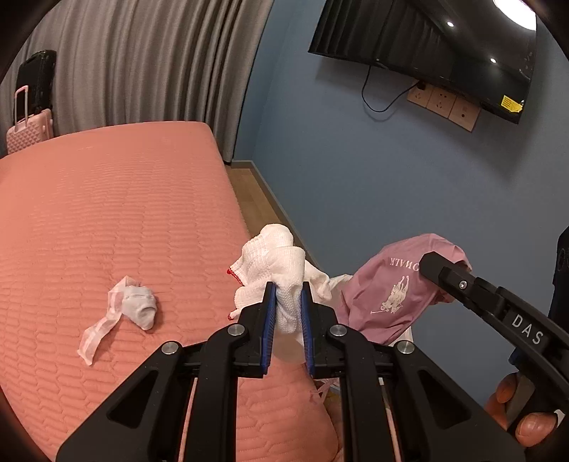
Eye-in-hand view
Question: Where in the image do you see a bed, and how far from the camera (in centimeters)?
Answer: <106, 213>, 40 centimeters

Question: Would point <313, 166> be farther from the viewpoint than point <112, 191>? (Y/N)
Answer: Y

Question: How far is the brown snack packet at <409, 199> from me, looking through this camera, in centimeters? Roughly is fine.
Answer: Brown snack packet not found

